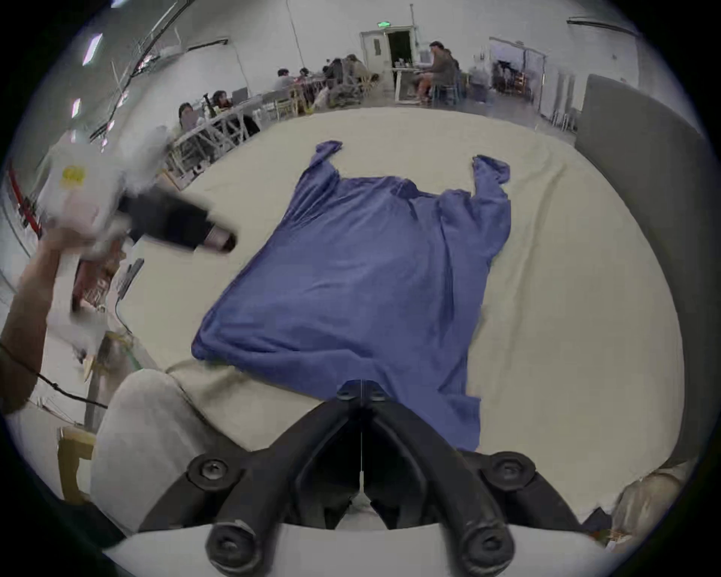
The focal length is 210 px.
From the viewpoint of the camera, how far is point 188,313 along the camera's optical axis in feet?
1.003

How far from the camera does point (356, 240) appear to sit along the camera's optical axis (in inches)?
12.88

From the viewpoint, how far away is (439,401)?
0.189 meters

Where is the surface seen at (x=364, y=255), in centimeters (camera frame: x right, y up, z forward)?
(0.6, 4.8, 30.6)

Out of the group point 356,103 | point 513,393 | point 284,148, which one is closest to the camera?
point 513,393

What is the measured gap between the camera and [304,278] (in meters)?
0.295

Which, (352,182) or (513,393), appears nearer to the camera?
(513,393)

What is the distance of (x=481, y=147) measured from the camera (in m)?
0.499

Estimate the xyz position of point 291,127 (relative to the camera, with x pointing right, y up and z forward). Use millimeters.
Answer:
(-385, 907, 938)

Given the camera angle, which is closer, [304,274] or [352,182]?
[304,274]

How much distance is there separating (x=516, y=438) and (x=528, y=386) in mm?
60

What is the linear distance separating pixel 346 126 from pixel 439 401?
97.5 cm

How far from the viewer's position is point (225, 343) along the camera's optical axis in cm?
25.3

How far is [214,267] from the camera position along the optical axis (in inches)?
14.04

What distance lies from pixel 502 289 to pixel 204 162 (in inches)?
123.63

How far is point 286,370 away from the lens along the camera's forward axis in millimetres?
223

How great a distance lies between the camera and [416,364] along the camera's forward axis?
21.4 centimetres

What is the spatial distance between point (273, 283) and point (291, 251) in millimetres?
66

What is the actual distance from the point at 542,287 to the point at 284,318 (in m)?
0.361

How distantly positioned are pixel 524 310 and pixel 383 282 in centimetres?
19.3

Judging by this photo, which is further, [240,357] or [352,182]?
[352,182]

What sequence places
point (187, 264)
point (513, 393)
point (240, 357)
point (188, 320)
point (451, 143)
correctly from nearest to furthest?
1. point (513, 393)
2. point (240, 357)
3. point (188, 320)
4. point (187, 264)
5. point (451, 143)

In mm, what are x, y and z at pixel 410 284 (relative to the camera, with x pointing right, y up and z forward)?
(64, 6, 269)
